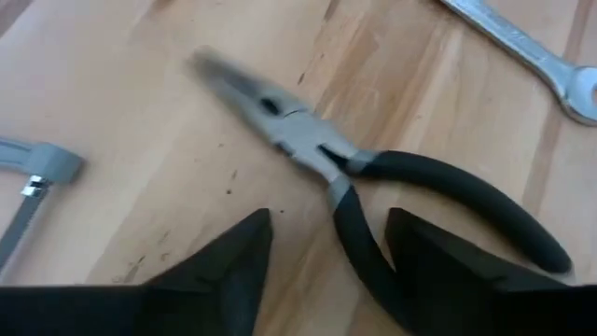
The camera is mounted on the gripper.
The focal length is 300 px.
(1) teleop check: sideways distance from claw to the grey pliers, in centimeters? Roughly is fine.
Solution: left: 2
(2) In the wrist cam, what up/down offset separates the end effector's pointing axis from the grey pliers, in centimeters? Roughly is fine.
Solution: up: 4
(3) please estimate depth for the silver wrench at [571, 79]
Measure in centimeters. Roughly is fine.
Solution: 12
